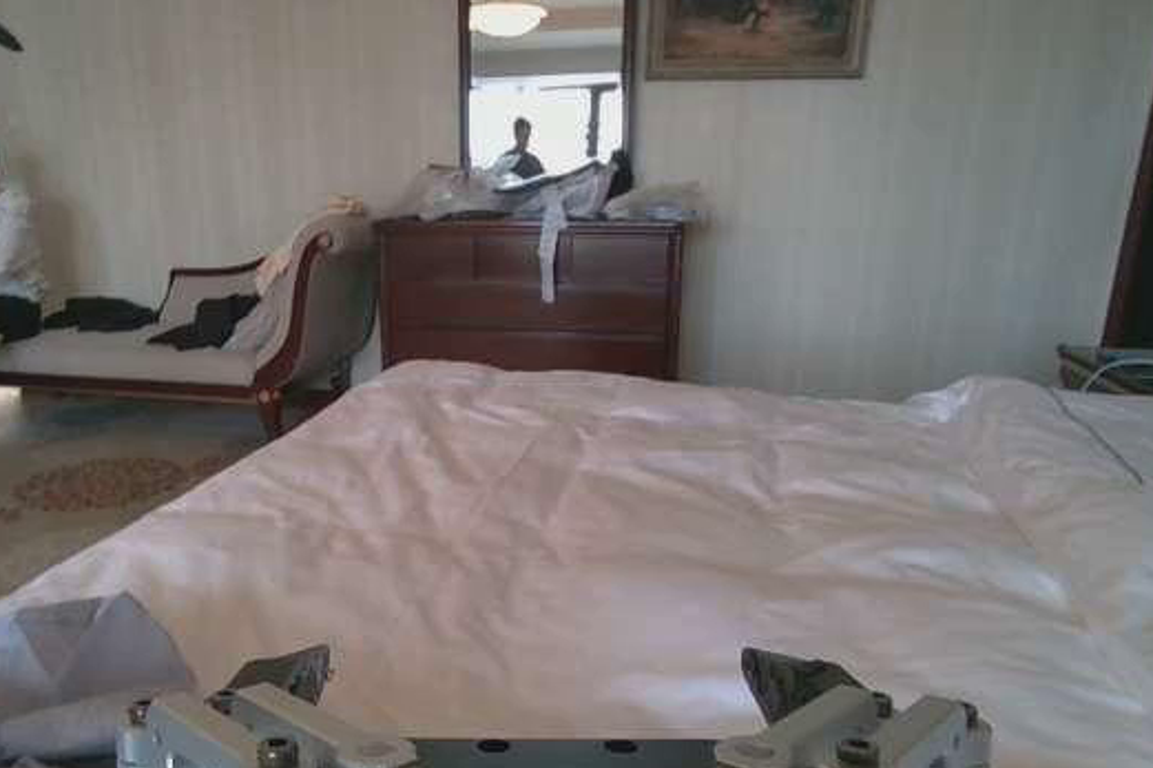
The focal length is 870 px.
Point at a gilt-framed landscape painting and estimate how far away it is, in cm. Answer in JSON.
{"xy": [753, 3], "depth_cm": 323.0}
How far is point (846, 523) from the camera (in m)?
1.038
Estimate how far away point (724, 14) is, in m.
3.263
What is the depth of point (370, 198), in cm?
382.0
